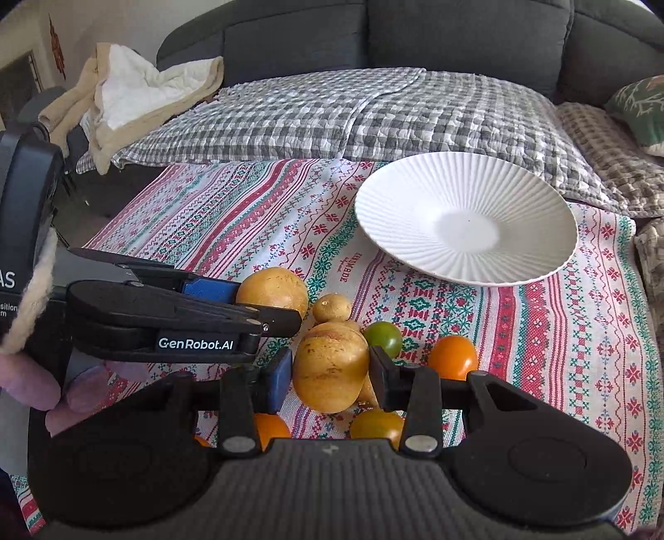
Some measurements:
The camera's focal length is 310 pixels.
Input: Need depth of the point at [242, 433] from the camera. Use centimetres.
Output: Around 6.0 cm.
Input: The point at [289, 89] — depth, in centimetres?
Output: 64.7 cm, roughly.
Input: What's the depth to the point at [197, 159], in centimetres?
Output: I'd estimate 52.9 cm.
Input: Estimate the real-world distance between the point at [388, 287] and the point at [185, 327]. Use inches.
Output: They're about 6.8 in apart.
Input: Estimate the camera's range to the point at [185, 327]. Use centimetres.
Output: Roughly 10.6 cm from the viewpoint.
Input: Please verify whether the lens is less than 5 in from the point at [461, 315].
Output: No
